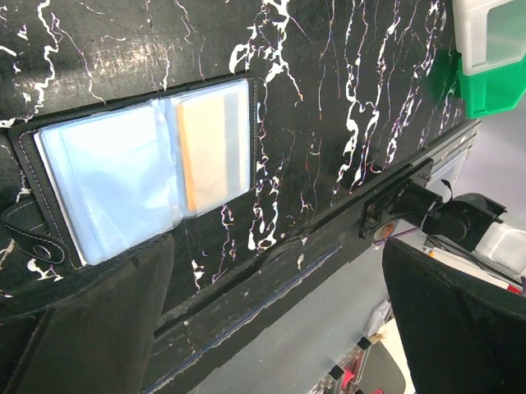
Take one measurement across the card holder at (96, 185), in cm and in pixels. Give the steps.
Actual size ≈ 16.1 cm
Edges: (19, 203), (254, 150)
Size in the image = √((254 − 19)² + (203 − 150)²) = 241 px
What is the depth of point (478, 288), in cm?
8.9
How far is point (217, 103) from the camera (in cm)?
24.4
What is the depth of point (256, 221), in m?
0.352
